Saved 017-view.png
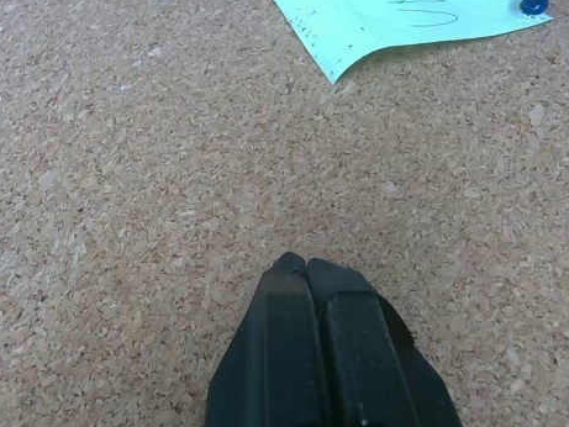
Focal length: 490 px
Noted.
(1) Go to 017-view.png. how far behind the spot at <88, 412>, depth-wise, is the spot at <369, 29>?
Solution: The gap is 59 millimetres.
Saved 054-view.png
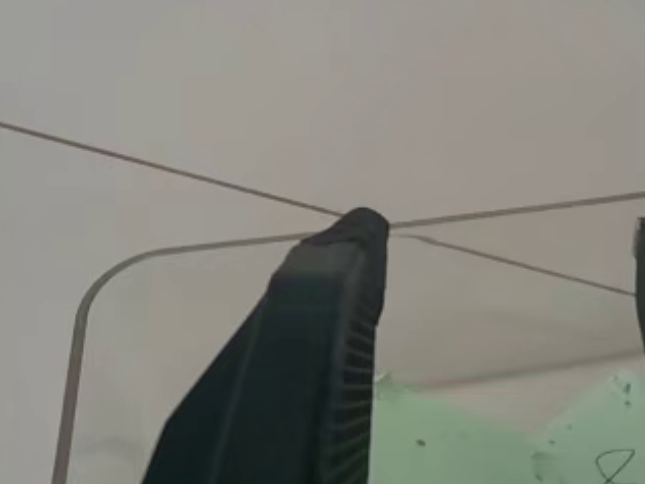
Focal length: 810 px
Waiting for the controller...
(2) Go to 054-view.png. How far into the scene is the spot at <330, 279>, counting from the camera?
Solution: About 77 millimetres from the camera.
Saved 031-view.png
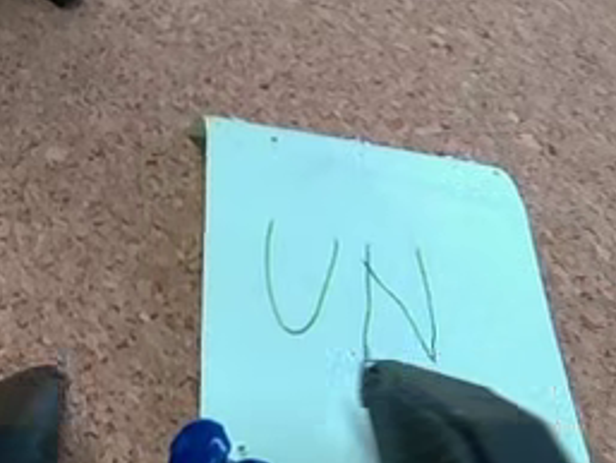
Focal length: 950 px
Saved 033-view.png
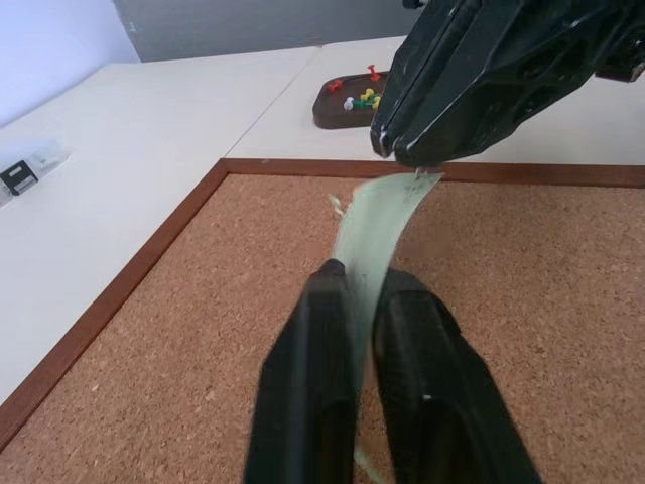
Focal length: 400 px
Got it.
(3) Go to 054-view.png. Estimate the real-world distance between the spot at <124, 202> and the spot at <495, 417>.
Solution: It's about 137 millimetres.
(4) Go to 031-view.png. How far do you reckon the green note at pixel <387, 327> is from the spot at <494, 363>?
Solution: Roughly 14 millimetres.
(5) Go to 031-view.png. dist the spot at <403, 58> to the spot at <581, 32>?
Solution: Close to 48 millimetres.
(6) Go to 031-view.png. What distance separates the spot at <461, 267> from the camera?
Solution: About 128 millimetres from the camera.
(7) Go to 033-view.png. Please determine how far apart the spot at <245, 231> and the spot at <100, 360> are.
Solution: Best guess: 102 millimetres.
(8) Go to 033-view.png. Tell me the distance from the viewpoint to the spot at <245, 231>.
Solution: The spot at <245, 231> sits about 243 millimetres away.
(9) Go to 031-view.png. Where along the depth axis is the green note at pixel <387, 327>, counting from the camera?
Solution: It's 116 millimetres away.
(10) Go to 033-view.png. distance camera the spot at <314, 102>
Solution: About 410 millimetres from the camera.
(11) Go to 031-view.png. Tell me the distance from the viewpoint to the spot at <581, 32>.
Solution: Approximately 213 millimetres.
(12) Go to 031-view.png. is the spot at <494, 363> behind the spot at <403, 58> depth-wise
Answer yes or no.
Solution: No.
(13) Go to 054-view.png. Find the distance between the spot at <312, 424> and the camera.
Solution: Roughly 65 millimetres from the viewpoint.
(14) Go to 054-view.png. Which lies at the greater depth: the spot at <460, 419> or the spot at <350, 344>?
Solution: Probably the spot at <460, 419>.
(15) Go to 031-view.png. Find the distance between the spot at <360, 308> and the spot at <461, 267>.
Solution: roughly 18 millimetres
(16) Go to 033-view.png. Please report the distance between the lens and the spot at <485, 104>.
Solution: 76 millimetres or so.
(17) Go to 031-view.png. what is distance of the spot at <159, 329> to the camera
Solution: Close to 120 millimetres.
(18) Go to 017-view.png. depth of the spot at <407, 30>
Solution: Close to 150 millimetres.
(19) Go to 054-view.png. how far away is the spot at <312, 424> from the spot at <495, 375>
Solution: Straight line: 138 millimetres.
